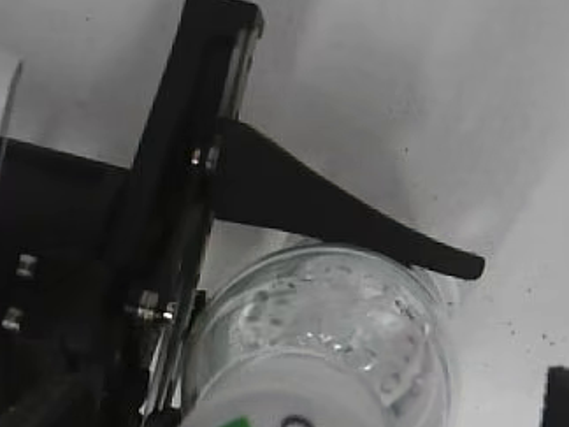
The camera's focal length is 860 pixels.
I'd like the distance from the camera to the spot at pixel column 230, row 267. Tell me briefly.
Roughly 28.5 cm from the viewpoint.
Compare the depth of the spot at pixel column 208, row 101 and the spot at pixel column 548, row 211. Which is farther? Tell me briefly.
Looks like the spot at pixel column 548, row 211.
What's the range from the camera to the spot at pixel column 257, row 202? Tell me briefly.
19.4 cm or so.
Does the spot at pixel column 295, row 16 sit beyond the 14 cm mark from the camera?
yes
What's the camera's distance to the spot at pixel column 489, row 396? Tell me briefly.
I'd estimate 27.7 cm.
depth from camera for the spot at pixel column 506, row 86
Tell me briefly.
26.1 cm.
